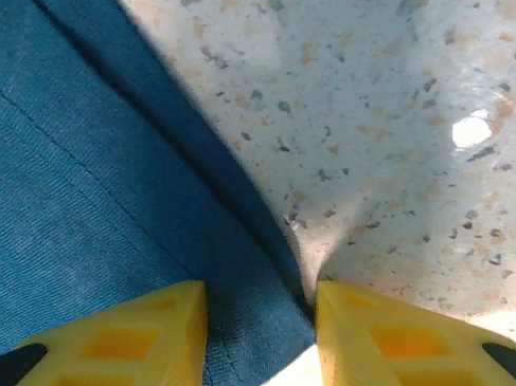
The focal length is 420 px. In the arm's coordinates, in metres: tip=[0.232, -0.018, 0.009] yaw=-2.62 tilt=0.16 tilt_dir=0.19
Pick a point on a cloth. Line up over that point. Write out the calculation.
Cloth: pixel (77, 190)
Spot straight below the gripper: (260, 300)
Offset right in the picture ≈ -0.039 m
Offset up in the picture ≈ 0.027 m
Picture right, in the arm's axes = (cos(yaw), sin(yaw)) = (cos(-2.62), sin(-2.62)) = (-0.867, -0.498)
Picture up, in the arm's axes = (-sin(yaw), cos(yaw)) = (0.498, -0.867)
Move = offset right * picture right + offset up * picture up = -0.039 * (-0.867, -0.498) + 0.027 * (0.498, -0.867) = (0.047, -0.004) m
Goal = tip + move = (0.232, -0.018) + (0.047, -0.004) = (0.279, -0.022) m
Distance to move = sqrt(0.047^2 + (-0.004)^2) = 0.047 m
Lined up to begin with (within 0.02 m)? 0.047 >= 0.02, so no
